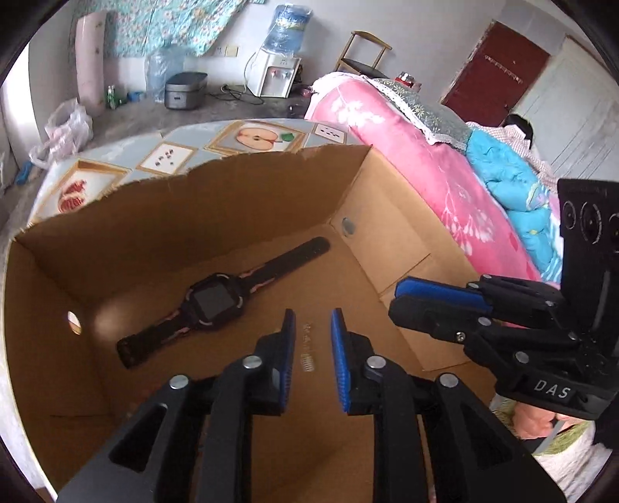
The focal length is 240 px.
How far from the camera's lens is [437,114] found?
55.3 cm

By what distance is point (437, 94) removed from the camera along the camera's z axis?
1.96 m

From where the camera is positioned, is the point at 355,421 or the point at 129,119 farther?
the point at 129,119

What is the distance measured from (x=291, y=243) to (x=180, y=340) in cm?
14.5

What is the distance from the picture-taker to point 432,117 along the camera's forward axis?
0.53 m

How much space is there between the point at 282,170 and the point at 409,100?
61.6 centimetres

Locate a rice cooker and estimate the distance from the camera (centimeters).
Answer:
[183, 89], 99.6 centimeters

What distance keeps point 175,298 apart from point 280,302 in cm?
9.5

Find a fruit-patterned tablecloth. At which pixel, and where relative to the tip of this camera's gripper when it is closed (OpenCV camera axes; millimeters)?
[166, 154], offset (-200, -184, 136)

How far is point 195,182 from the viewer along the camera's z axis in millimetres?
135

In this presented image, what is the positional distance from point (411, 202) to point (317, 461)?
0.24 metres

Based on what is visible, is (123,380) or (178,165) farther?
(178,165)

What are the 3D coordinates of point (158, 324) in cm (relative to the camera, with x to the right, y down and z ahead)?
(-12.6, 5.3, 16.4)

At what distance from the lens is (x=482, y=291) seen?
11.1cm

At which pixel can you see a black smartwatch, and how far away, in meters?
[214,300], 0.187 meters

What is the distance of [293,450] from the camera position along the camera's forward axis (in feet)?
0.49

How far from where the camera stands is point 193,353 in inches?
6.56

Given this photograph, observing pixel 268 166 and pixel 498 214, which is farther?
pixel 498 214

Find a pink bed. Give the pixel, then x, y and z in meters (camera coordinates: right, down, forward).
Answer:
(406, 154), at (0.198, -0.218, 0.425)

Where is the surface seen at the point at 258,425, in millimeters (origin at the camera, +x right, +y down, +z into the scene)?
(-41, 132, 154)

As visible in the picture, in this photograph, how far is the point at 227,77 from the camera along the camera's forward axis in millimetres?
1348

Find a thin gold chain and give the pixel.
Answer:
(308,363)

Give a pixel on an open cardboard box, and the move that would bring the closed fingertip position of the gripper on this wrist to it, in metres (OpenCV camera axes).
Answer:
(251,186), offset (-0.043, -0.090, 0.037)
